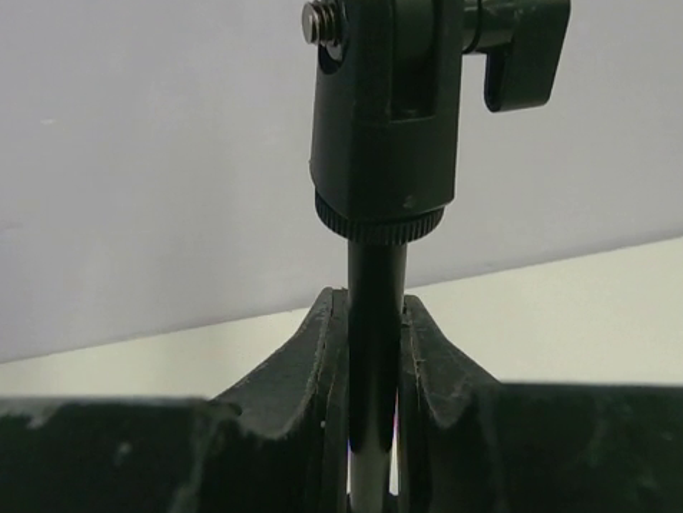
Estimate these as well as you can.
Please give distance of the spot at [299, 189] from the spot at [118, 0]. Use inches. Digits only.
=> 5.9
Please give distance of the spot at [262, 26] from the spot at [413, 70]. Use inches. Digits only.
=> 9.9
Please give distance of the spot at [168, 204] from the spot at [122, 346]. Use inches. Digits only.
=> 4.8
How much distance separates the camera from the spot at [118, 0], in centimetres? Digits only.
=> 28.1
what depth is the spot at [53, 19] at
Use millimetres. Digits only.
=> 280
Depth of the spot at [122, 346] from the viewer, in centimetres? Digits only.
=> 41.4
